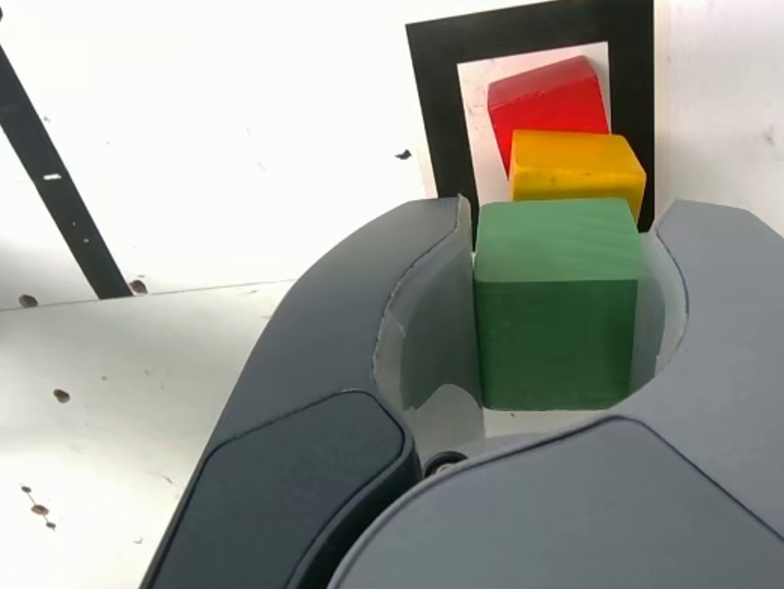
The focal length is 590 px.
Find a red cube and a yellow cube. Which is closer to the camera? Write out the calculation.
Red cube: pixel (557, 98), depth ≈ 20.6 cm
Yellow cube: pixel (557, 166), depth ≈ 17.6 cm
Compare the depths: 17.6 < 20.6
Closer: yellow cube
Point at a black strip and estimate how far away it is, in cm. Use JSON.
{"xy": [83, 226], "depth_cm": 28.6}
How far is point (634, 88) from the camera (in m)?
0.24
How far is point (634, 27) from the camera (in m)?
0.23
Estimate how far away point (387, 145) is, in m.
0.26
